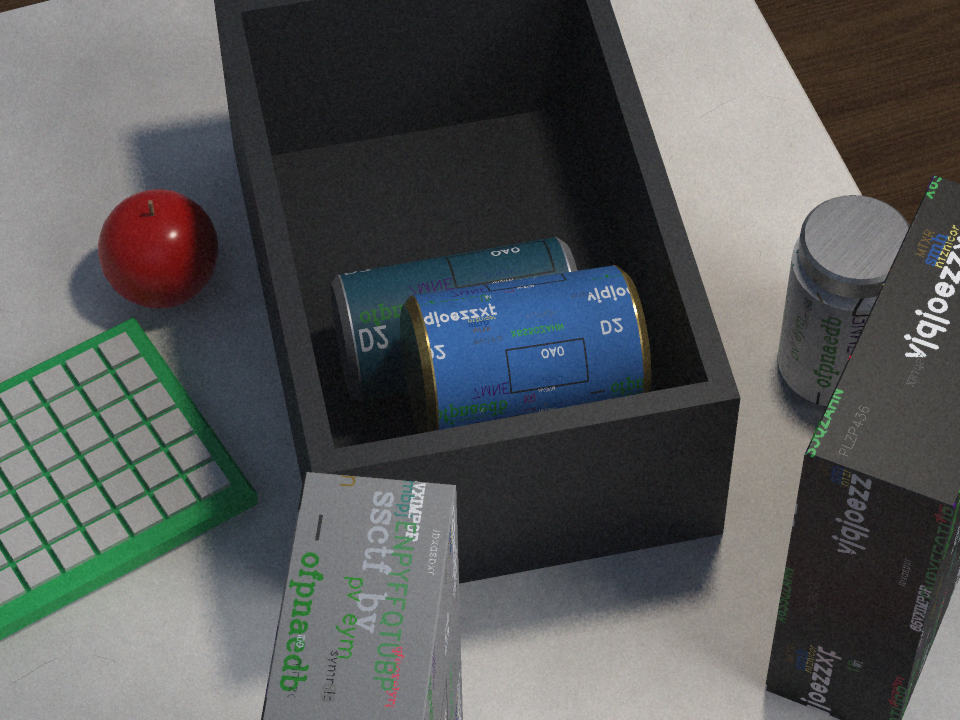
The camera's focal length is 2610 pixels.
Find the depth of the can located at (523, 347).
1.23 m
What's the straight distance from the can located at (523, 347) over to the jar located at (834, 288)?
0.16 m
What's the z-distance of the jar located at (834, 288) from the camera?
1.26 m
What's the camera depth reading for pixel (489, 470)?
1.21 m
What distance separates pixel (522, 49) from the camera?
1.41 m
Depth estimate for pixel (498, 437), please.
1.19 m
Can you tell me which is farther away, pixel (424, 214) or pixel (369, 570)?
Pixel (424, 214)
